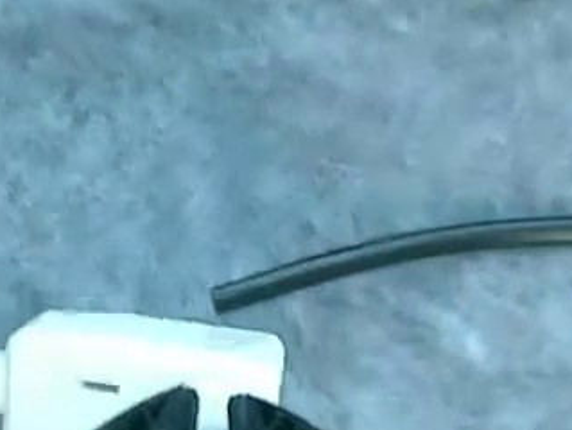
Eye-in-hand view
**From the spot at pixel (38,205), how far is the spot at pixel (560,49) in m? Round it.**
roughly 0.09 meters

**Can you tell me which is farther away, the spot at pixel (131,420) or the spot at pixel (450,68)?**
the spot at pixel (450,68)

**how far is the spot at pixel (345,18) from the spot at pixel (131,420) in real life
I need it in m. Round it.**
roughly 0.07 meters

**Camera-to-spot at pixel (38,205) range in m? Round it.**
roughly 0.14 meters

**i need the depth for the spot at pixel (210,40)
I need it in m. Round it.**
roughly 0.13 meters

